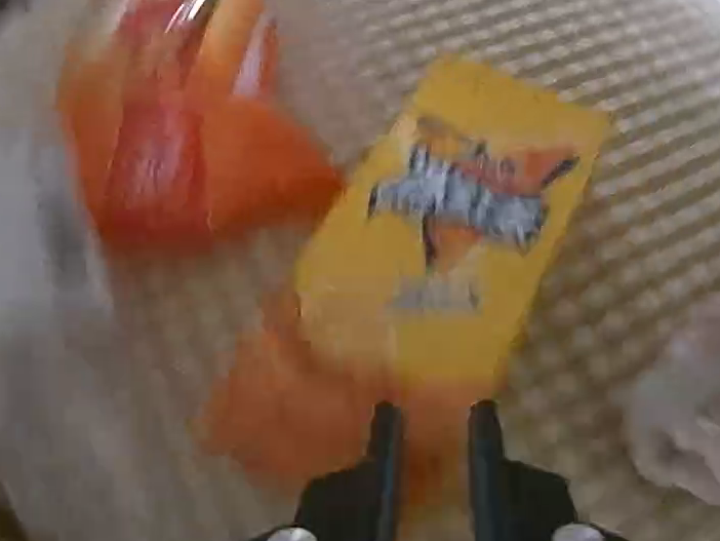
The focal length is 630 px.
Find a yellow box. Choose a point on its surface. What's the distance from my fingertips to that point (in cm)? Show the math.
Where the fingertips would meet: pixel (437, 431), depth ≈ 13.1 cm
Yellow box: pixel (416, 282), depth ≈ 14.8 cm
Ahead = object depth - fingertip depth = 14.8 - 13.1 = 1.7 cm
Right of the fingertips ≈ -0.5 cm
Down from the fingertips ≈ -3.1 cm
Total distance = √(ahead² + right² + down²) = √(1.7² + (-0.5)² + (-3.1)²) = 3.6 cm
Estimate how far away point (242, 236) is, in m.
0.188
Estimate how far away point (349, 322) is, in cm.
14.2
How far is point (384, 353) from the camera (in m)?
0.140
